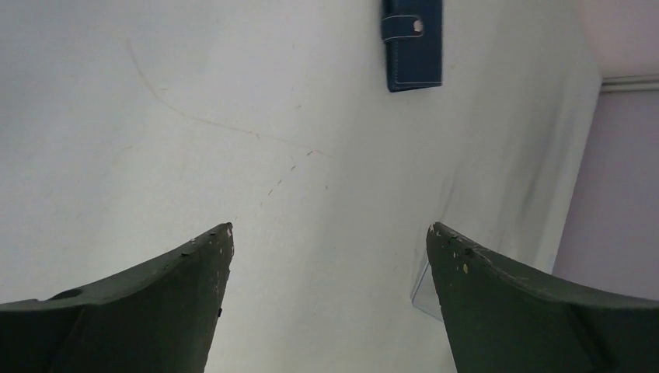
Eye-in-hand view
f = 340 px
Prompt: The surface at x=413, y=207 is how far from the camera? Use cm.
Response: ~36.9 cm

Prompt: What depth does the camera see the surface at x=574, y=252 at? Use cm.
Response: ~76.5 cm

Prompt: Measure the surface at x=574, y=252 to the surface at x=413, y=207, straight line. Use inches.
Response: ~24.8 in

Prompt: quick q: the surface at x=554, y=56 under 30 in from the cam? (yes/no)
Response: yes

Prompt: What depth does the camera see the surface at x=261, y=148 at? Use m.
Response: ~0.240 m

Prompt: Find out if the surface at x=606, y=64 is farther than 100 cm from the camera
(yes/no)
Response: no

